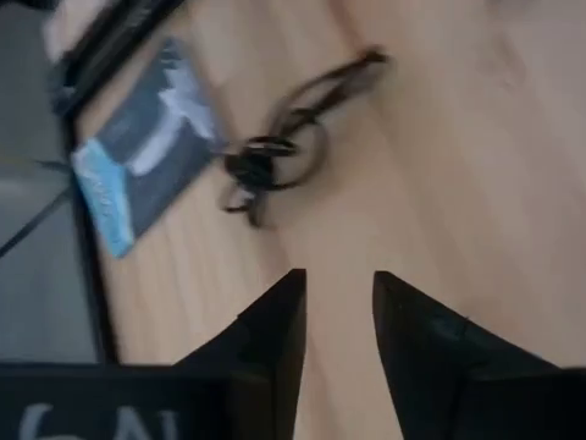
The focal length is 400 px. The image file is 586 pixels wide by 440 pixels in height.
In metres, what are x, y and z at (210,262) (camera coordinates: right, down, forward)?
(-0.078, 0.040, 0.381)

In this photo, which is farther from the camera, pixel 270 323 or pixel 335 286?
pixel 335 286

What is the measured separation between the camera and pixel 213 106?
389mm

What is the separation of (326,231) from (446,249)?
0.091 meters

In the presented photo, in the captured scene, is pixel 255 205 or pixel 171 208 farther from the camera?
pixel 171 208

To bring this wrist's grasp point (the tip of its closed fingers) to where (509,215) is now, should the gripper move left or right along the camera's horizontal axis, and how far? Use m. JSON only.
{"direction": "right", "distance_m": 0.112}

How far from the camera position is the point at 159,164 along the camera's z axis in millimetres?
429

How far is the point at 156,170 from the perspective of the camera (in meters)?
0.432

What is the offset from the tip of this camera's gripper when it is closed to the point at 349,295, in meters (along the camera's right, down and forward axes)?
(0.027, 0.035, 0.179)

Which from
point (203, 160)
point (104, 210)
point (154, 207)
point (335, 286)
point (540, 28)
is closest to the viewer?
point (540, 28)

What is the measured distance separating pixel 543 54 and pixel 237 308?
0.294 meters

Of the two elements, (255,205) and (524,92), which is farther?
(255,205)

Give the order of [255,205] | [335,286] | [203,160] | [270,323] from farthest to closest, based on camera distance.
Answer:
[203,160]
[255,205]
[335,286]
[270,323]

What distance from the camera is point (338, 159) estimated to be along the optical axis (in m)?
0.299

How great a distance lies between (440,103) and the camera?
254mm

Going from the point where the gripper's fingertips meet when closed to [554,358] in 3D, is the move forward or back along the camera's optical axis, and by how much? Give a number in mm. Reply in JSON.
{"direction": "forward", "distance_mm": 98}

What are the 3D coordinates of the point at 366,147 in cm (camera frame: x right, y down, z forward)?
(5.4, -5.3, 28.5)

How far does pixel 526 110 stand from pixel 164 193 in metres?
0.339

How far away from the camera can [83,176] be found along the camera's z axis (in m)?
0.516

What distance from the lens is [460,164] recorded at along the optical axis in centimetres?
24.4

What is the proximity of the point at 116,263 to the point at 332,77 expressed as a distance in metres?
0.341

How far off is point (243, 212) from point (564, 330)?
0.252m

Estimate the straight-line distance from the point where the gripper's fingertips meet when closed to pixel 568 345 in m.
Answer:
0.170

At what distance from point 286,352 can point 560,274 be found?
206 millimetres

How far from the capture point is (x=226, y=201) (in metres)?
0.372

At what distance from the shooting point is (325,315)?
29.9 cm

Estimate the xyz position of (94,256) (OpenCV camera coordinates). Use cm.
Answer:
(-24.9, 4.5, 50.6)
